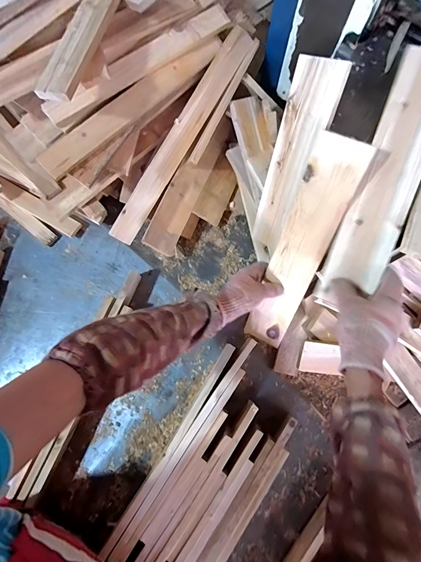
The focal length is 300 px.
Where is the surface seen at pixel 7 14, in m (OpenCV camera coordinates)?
(-0.357, -0.467, 0.529)

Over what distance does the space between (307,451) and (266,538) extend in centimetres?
17.6

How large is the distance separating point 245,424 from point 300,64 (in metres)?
0.600

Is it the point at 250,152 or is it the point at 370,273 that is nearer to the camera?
the point at 370,273

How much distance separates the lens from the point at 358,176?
1.407 feet

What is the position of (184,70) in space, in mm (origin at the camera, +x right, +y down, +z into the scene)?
(-53, -423, 605)

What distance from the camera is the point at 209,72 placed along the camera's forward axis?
2.028ft

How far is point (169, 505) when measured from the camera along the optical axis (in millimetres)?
521

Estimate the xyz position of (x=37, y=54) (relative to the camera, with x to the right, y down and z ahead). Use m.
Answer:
(-0.307, -0.402, 0.536)

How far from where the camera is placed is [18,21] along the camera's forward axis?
52.0cm

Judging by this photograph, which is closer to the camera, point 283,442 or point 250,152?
point 283,442

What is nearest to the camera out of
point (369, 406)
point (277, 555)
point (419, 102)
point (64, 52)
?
point (369, 406)

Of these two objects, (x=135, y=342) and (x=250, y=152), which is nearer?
(x=135, y=342)

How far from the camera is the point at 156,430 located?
0.618 metres

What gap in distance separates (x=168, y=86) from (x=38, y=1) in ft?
0.783

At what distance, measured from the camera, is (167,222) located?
2.136 ft

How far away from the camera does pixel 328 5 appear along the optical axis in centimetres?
49.3

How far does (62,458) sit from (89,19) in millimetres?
801

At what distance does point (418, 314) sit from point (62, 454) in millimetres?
737

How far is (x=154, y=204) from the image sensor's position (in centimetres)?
65.0

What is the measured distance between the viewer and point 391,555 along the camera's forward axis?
278 mm

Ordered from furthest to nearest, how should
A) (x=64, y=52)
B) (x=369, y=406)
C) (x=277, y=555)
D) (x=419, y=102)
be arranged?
(x=277, y=555)
(x=64, y=52)
(x=419, y=102)
(x=369, y=406)

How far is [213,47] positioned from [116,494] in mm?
912
